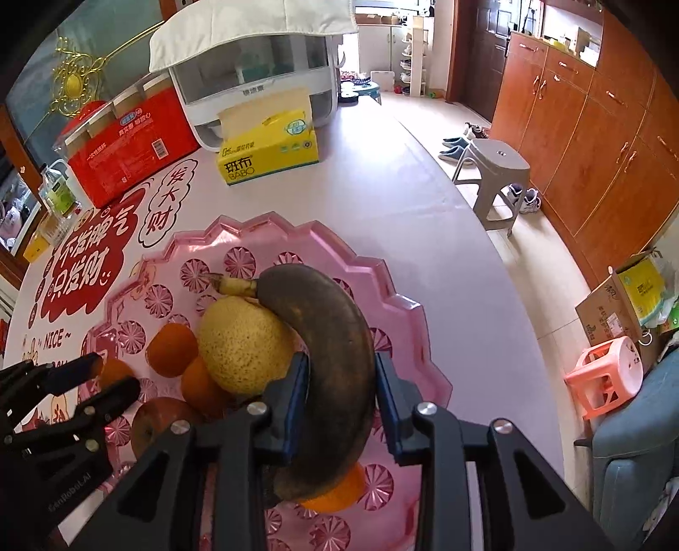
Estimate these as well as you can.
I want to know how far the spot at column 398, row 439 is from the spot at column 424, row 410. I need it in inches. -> ~0.5in
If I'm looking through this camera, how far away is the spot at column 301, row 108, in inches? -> ~11.0in
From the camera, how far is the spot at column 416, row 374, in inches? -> ~5.2in
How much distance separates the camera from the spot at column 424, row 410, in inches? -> ~2.9in
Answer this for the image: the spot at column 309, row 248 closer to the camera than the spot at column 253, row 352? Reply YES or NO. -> NO
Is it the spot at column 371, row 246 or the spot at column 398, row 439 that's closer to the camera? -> the spot at column 398, row 439
